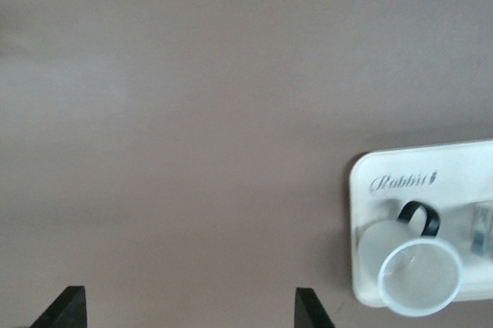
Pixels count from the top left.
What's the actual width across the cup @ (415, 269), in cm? Roughly 9.0 cm.
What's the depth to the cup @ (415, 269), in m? Roughly 0.477 m.
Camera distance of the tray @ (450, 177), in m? Roughly 0.462 m.
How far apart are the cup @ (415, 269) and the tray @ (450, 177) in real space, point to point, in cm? Roughly 13.2 cm.
